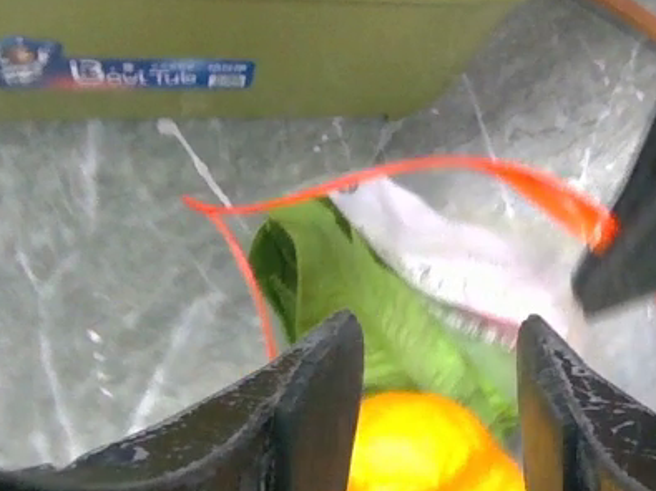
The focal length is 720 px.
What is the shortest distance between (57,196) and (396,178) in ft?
0.65

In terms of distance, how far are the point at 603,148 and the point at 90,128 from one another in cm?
35.5

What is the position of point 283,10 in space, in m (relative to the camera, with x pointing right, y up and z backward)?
(-0.019, 0.107, -0.334)

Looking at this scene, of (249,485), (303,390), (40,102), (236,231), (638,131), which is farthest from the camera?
(638,131)

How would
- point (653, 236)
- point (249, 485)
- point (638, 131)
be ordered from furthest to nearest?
1. point (638, 131)
2. point (653, 236)
3. point (249, 485)

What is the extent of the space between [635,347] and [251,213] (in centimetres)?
27.1

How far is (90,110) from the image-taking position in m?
0.41

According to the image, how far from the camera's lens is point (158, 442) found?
0.09 metres

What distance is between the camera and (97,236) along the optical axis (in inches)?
16.76

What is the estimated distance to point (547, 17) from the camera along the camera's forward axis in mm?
564

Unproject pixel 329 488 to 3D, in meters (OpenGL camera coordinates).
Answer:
(0.001, -0.039, -0.116)

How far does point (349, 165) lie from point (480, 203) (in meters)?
0.09

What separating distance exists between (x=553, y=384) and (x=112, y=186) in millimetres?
375

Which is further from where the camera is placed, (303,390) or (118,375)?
(118,375)

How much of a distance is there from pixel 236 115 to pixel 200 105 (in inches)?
1.07

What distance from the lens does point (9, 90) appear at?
1.247 feet

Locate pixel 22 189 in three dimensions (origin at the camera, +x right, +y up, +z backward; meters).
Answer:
(-0.163, 0.030, -0.427)

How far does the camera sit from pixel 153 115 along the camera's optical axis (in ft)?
1.42

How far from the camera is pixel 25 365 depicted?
1.291ft

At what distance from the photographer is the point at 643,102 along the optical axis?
1.815 ft

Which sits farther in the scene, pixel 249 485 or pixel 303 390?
pixel 303 390

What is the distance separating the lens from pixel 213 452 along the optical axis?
3.23 inches
